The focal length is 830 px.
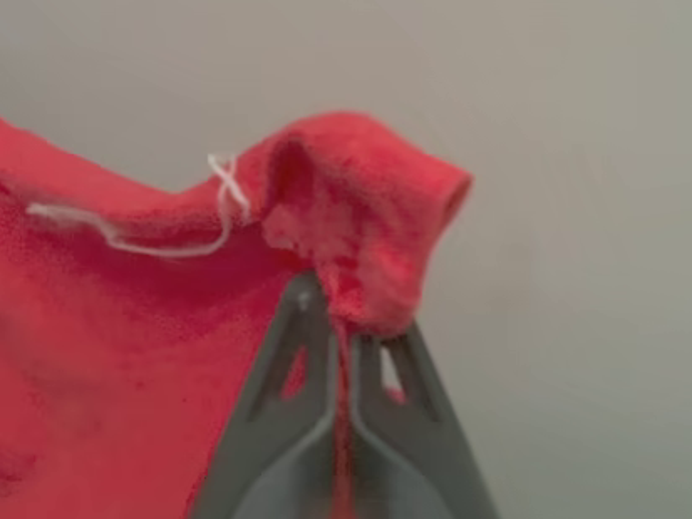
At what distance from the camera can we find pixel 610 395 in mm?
356

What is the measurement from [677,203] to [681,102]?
3.9cm

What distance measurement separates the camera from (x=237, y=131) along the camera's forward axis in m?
0.322

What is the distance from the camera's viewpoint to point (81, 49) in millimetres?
316

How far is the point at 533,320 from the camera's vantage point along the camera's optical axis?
1.125 ft

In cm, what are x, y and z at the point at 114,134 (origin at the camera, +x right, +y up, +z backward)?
(-9.6, 5.2, -33.4)

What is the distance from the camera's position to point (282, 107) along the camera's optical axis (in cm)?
31.1

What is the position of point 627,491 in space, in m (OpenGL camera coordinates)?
(0.126, -0.104, -0.381)

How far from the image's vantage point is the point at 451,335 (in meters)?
0.355

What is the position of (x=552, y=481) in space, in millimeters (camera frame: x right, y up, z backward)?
(94, -101, -388)

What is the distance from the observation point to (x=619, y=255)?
1.039ft

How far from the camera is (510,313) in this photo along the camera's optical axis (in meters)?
0.343

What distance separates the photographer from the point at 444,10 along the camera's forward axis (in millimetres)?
276
